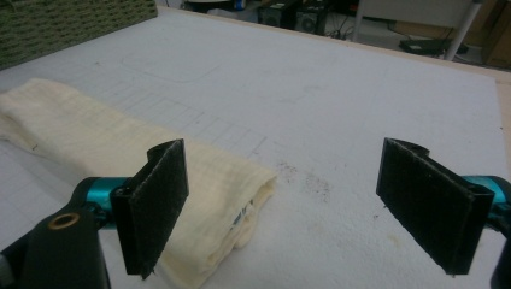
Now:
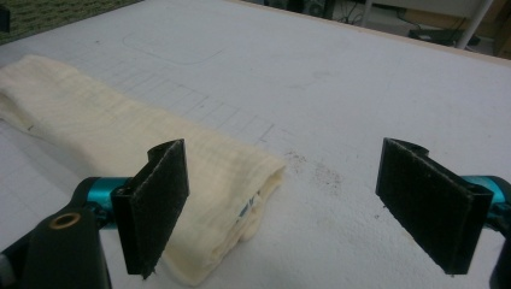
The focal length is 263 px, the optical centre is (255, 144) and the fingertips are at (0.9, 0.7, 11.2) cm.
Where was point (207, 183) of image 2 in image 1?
[203, 195]
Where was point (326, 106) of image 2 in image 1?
[315, 118]
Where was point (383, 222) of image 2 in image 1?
[370, 226]
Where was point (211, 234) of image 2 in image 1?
[207, 241]
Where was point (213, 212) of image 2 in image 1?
[208, 221]
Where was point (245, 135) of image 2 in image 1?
[238, 148]
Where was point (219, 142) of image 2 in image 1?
[214, 156]
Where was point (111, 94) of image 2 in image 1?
[111, 113]
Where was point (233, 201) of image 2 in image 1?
[227, 211]
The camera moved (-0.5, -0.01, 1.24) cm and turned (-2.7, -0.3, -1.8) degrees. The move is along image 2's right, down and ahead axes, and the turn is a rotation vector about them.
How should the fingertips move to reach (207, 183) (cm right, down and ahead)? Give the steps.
Same point in image 1: (203, 195)
Lens distortion: small
With the camera's turn undone = (203, 195) rotated by (2.7, 0.3, 1.8) degrees = (203, 181)
Shift in x = 203 − 207 = -4 px, too small to triangulate
Estimated depth ≈ 17.3 cm
Right of the camera = (x − centre x) × depth ÷ focal length = (207 − 255) × 17.3 ÷ 263 = -3.2 cm
Down from the camera = (y − centre y) × depth ÷ focal length = (183 − 144) × 17.3 ÷ 263 = 2.6 cm
From the fingertips = (right, down, depth) − fingertips = (-3.2, 2.6, 17.3) − (0.9, 0.7, 11.2) = (-4.1, 1.9, 6.1) cm
Is that point where the fingertips would close? no
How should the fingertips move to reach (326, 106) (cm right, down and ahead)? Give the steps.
Same point in image 1: (315, 118)
Lens distortion: small
With the camera's turn undone = (315, 118) rotated by (2.7, 0.3, 1.8) degrees = (318, 107)
Shift in x = 318 − 326 = -8 px, too small to triangulate
Estimated depth ≈ 25.9 cm
Right of the camera = (x − centre x) × depth ÷ focal length = (326 − 255) × 25.9 ÷ 263 = 7.0 cm
Down from the camera = (y − centre y) × depth ÷ focal length = (106 − 144) × 25.9 ÷ 263 = -3.7 cm
From the fingertips = (right, down, depth) − fingertips = (7.0, -3.7, 25.9) − (0.9, 0.7, 11.2) = (6.1, -4.4, 14.7) cm
Is that point where the fingertips would close? no
